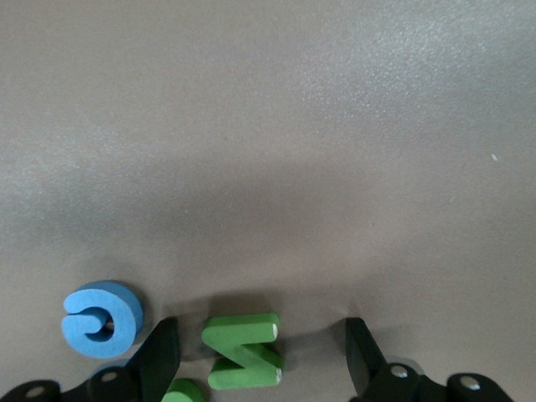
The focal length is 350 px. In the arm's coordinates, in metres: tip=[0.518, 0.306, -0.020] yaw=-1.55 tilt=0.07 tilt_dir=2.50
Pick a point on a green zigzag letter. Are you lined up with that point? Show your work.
Green zigzag letter: pixel (252, 366)
Spot straight below the gripper: (261, 329)
Offset right in the picture ~ -0.002 m
Offset up in the picture ~ -0.006 m
Picture right, in the arm's axes = (cos(yaw), sin(yaw)) = (cos(-1.55), sin(-1.55)) = (0.021, -1.000)
Picture up, in the arm's axes = (-sin(yaw), cos(yaw)) = (1.000, 0.021)
Move = offset right * picture right + offset up * picture up = -0.002 * (0.021, -1.000) + (-0.006) * (1.000, 0.021) = (-0.006, 0.002) m
Goal = tip + move = (0.518, 0.306) + (-0.006, 0.002) = (0.512, 0.308) m
Distance to move = sqrt((-0.006)**2 + 0.002**2) = 0.006 m
Lined up (within 0.02 m)? 0.006 < 0.02, so yes
